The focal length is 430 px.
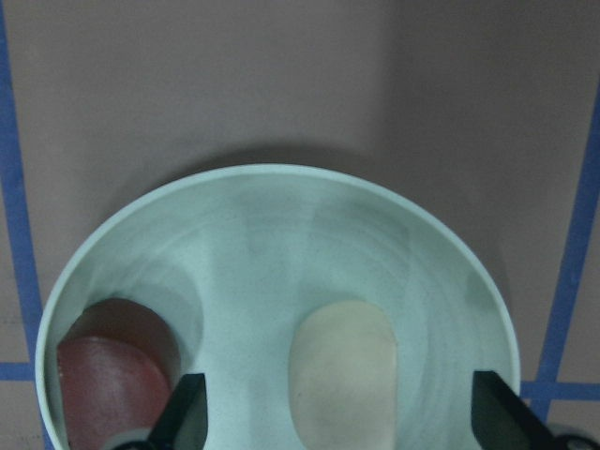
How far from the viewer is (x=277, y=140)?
17.7cm

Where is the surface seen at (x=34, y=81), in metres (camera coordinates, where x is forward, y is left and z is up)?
(0.172, 0.107, 0.057)

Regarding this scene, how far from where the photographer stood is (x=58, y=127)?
17.7 centimetres

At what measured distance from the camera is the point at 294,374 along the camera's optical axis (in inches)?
6.57

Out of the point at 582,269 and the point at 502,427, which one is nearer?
the point at 502,427

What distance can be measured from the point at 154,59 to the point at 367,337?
5.29 inches

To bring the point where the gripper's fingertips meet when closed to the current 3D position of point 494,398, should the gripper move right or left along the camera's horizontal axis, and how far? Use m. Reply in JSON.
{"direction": "right", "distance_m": 0.044}

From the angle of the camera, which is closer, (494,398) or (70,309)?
(494,398)

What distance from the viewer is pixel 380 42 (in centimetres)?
16.7

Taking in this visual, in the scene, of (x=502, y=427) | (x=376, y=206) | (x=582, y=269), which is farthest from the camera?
(x=582, y=269)

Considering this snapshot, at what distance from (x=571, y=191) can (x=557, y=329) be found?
0.065 m

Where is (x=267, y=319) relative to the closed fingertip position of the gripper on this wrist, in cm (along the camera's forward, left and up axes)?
(3.5, 2.8, 1.6)

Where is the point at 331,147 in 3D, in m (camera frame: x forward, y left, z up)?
(0.178, -0.011, 0.031)

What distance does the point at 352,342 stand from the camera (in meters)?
0.159

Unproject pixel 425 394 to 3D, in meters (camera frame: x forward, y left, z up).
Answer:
(0.203, -0.057, -0.080)

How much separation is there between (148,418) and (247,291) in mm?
63

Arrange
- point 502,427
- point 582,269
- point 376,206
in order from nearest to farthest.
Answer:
1. point 502,427
2. point 376,206
3. point 582,269

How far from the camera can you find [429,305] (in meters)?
0.189

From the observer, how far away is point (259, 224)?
182 millimetres

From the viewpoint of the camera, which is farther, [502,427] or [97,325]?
[97,325]

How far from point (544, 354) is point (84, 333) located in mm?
199

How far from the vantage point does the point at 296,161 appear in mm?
179

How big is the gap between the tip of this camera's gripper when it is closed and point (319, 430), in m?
0.021

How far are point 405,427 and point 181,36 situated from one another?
20.1 centimetres

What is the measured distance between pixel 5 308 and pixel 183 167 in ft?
0.361

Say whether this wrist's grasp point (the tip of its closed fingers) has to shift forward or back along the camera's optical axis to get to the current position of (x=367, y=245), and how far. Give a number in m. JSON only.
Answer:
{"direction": "forward", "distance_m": 0.022}

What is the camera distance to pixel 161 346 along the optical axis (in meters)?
0.176
